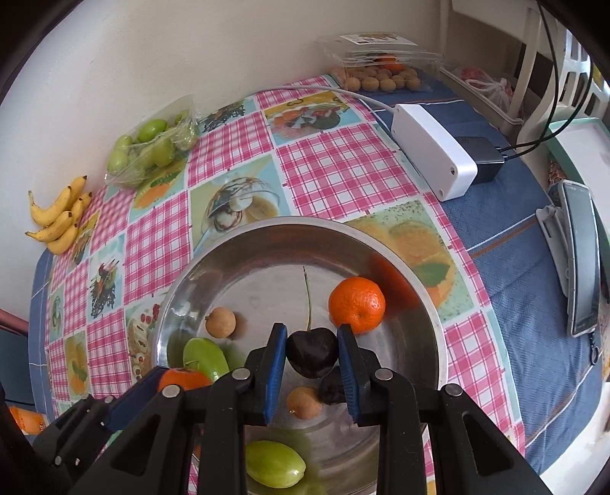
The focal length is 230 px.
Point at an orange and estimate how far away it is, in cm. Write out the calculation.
Location: (357, 301)
Opposite edges: (331, 293), (383, 315)
Size in the image = sqrt((383 - 331)^2 + (315 - 293)^2) = 56 px
True size ≈ 3.9 cm
Distance = focal length * true size / size in the image = 230 * 3.9 / 56 = 16.0 cm
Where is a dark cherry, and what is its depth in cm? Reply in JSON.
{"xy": [312, 353], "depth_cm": 10.6}
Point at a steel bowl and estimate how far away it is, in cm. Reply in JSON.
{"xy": [251, 272], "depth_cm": 20.6}
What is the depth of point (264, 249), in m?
0.198
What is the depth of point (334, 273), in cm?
19.2
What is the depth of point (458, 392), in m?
0.063
